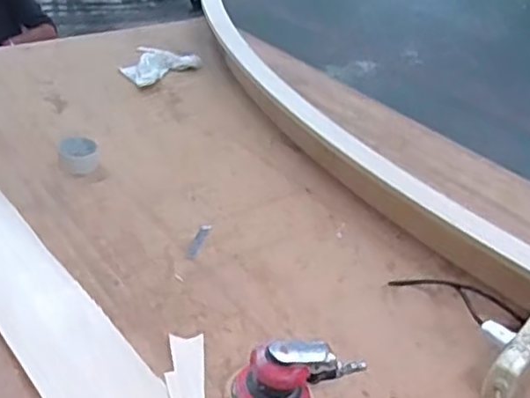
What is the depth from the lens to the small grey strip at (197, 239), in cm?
108.4
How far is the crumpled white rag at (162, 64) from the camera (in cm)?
162.7
